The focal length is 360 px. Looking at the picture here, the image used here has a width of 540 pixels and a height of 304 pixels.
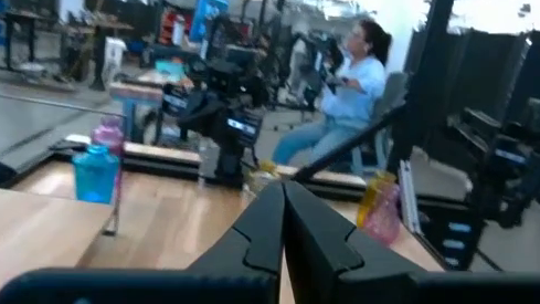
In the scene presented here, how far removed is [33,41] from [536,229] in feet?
20.688

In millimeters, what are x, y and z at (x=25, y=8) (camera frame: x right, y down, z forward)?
(-3389, -1990, 4680)

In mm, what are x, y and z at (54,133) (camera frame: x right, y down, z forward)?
(-2041, -177, 3269)

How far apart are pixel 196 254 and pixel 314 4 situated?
4308 mm

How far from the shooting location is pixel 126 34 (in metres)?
4.669

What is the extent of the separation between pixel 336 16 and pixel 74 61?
3.658 meters

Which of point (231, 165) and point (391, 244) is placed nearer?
point (391, 244)

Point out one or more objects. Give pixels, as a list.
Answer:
- person (350, 80)

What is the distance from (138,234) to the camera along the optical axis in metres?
0.528

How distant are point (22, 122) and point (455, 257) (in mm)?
3838

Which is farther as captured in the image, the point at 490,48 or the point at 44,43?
the point at 44,43

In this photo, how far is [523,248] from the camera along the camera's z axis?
2762 mm

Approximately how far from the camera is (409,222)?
0.732m

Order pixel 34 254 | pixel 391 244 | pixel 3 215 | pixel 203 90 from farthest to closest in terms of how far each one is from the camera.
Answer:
1. pixel 391 244
2. pixel 203 90
3. pixel 3 215
4. pixel 34 254

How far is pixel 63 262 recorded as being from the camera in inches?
14.70

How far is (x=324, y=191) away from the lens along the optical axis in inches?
31.41

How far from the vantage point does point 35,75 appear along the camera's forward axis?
483.9 centimetres

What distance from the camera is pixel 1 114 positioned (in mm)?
3426
